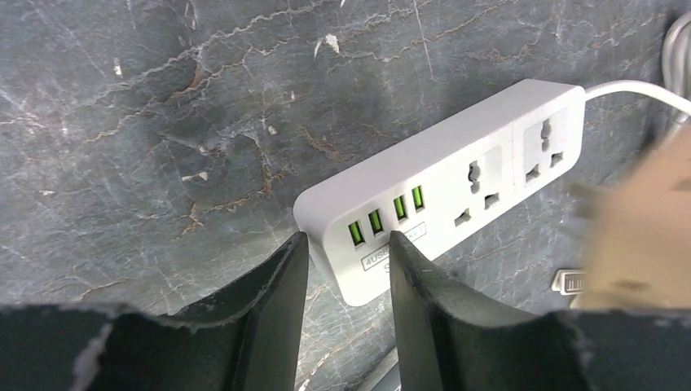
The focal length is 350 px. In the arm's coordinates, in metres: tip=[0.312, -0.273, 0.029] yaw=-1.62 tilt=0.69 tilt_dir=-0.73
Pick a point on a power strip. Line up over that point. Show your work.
Power strip: pixel (437, 185)
Spot straight below the gripper: (346, 240)
Offset right in the picture ≈ 0.040 m
Offset up in the picture ≈ 0.021 m
Picture right, in the arm's axes = (cos(yaw), sin(yaw)) = (cos(-1.62), sin(-1.62)) = (-0.049, -0.999)
Picture up, in the arm's axes = (-sin(yaw), cos(yaw)) = (0.999, -0.049)
Move = offset right · picture right + offset up · picture up = 0.040 · (-0.049, -0.999) + 0.021 · (0.999, -0.049) = (0.019, -0.041) m
Target = tip + move = (0.312, -0.273) + (0.019, -0.041) = (0.331, -0.314) m
Length of the move = √(0.019² + (-0.041)²) = 0.045 m
Lined up already (within 0.02 m)? 0.045 ≥ 0.02, so no
